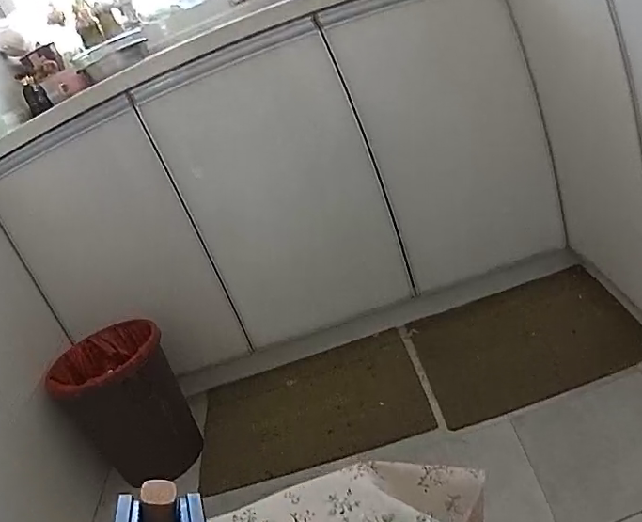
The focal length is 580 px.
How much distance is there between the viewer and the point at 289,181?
1201 mm

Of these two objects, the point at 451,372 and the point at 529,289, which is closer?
the point at 451,372

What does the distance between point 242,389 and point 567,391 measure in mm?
761

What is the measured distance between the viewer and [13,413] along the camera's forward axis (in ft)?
3.159

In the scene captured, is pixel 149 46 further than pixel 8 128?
Yes

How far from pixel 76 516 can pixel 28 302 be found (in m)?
0.489

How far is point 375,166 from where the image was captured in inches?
47.58

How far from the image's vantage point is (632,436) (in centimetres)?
87.2

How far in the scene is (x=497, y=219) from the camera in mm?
1282

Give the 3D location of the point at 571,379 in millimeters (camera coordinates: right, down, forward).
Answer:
(503, 202, 1052)

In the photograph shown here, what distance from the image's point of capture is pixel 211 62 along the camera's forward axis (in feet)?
3.573

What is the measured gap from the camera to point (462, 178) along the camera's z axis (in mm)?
1237

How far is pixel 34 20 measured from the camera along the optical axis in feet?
4.925

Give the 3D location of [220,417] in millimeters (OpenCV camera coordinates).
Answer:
(-230, 362, 1299)

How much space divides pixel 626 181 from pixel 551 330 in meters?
0.397

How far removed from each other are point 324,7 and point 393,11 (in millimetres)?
136

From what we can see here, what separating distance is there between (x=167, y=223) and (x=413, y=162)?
0.537 meters

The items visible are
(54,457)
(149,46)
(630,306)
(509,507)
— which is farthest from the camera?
(149,46)

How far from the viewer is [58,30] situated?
1.538 metres

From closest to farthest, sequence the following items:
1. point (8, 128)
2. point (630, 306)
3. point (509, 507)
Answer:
1. point (509, 507)
2. point (630, 306)
3. point (8, 128)

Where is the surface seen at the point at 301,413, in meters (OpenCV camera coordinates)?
(-0.038, 0.325, 1.221)

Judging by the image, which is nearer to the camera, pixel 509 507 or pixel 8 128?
pixel 509 507

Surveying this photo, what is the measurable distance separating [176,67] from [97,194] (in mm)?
322
